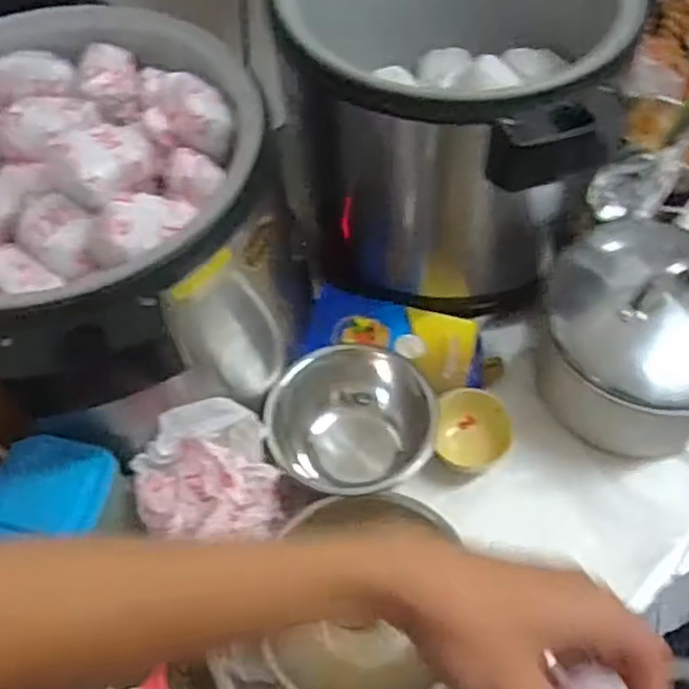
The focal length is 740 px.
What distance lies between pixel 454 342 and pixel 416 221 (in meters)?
0.14

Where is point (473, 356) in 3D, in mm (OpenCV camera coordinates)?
(152, 15, 846)

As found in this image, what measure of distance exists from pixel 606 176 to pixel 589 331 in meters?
0.16

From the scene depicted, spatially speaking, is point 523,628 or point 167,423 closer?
point 523,628

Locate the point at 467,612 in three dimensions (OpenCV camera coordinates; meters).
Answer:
(0.051, 0.110, 0.296)

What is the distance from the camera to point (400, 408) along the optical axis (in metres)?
0.76

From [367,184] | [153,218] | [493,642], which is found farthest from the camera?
[367,184]

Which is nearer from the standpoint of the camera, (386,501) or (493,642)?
(493,642)

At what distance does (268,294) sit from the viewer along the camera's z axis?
745 mm

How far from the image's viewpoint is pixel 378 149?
77.2 cm

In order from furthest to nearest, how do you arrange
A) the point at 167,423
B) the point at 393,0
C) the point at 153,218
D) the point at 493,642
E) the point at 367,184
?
the point at 393,0 → the point at 367,184 → the point at 167,423 → the point at 153,218 → the point at 493,642

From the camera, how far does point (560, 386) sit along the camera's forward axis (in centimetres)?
79.9

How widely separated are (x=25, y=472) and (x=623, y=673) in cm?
50.8

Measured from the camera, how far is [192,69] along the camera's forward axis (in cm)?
66.8

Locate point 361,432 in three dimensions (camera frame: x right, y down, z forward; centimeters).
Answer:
(2.2, 9.9, 81.8)

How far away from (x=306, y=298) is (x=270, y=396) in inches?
5.27

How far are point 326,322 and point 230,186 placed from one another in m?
0.28

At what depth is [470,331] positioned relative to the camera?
837mm

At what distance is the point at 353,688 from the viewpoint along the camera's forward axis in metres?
0.66

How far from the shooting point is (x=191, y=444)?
2.191 ft

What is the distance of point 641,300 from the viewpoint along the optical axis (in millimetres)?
685

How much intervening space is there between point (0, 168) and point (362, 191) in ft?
1.14

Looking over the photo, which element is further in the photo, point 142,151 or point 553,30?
point 553,30
